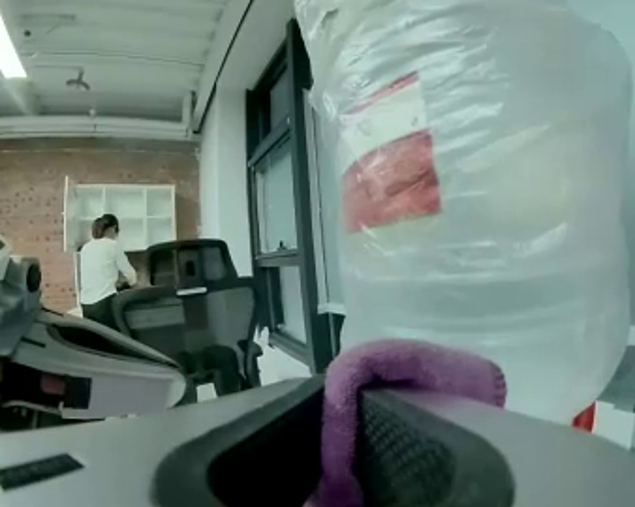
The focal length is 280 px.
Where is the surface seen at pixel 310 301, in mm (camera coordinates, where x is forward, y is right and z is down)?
(1507, -37, 256)

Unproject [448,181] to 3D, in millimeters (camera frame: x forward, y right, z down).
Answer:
(150, 75, -42)

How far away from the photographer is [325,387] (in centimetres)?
9.8

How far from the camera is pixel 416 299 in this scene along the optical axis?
174 millimetres

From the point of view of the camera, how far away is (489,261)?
14.0cm

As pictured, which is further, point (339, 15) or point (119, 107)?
point (119, 107)

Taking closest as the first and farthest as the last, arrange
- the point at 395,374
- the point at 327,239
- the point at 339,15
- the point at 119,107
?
1. the point at 395,374
2. the point at 339,15
3. the point at 327,239
4. the point at 119,107

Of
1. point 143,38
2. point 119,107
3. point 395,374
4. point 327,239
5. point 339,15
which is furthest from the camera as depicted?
point 119,107

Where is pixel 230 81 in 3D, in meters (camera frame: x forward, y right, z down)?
(2.207, -0.793, -1.489)

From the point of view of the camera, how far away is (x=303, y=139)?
1.519 m

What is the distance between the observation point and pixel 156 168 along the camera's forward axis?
287.4 cm

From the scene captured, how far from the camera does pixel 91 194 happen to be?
2.405 metres

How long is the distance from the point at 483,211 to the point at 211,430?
0.511ft

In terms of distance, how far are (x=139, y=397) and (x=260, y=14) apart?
6.970ft

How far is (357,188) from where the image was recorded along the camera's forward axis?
0.700ft

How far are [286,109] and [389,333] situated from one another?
7.062ft

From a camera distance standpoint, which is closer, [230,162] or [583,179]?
[583,179]

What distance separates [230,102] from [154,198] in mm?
1236

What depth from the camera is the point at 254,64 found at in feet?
6.540

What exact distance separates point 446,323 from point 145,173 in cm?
341.9

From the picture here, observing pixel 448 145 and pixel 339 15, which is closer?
pixel 448 145

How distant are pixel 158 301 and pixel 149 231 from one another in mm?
2154

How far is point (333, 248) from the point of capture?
144.1cm
